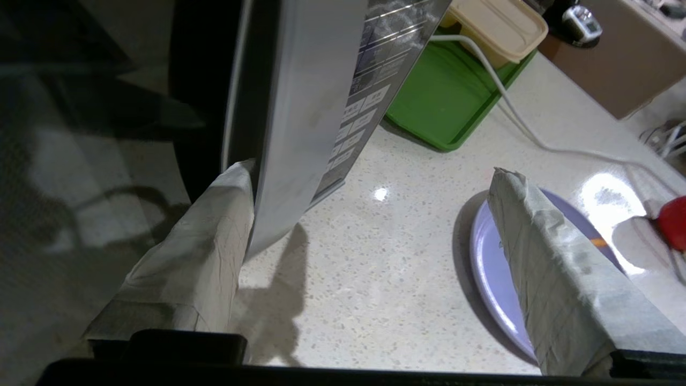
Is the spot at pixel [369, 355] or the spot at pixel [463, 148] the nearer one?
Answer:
spot at pixel [369, 355]
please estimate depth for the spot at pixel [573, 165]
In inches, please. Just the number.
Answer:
18.9
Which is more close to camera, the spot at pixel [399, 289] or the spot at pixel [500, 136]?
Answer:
spot at pixel [399, 289]
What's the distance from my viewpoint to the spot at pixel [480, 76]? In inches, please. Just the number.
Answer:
19.6
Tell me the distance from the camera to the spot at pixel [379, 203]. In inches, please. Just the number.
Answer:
14.0
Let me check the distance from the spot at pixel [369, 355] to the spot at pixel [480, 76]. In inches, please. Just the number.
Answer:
16.3
